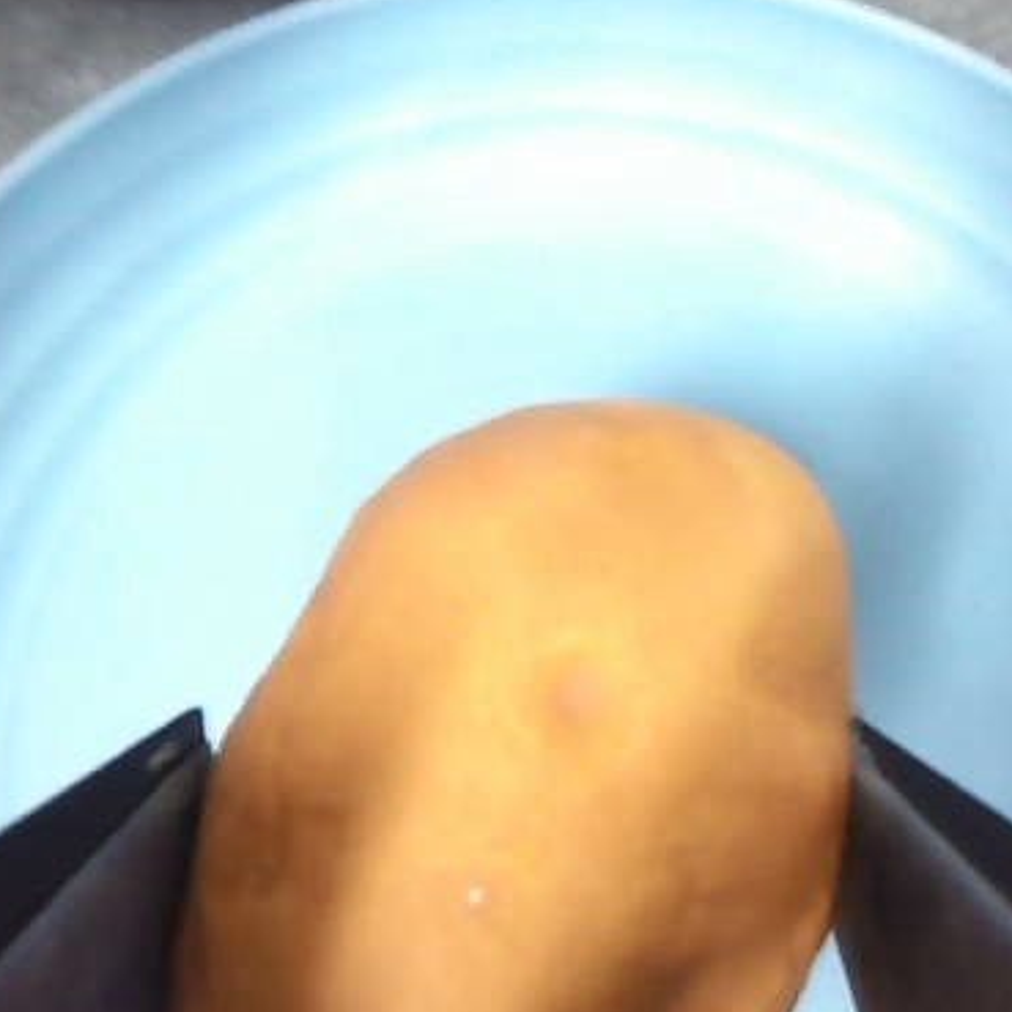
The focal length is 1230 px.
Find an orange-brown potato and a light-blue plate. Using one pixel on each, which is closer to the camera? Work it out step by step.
Orange-brown potato: pixel (536, 728), depth ≈ 10.0 cm
Light-blue plate: pixel (434, 209), depth ≈ 17.4 cm
Depths: 10.0 < 17.4
Answer: orange-brown potato
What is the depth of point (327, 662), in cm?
11.0
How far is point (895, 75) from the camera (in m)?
0.159
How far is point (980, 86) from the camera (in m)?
0.156
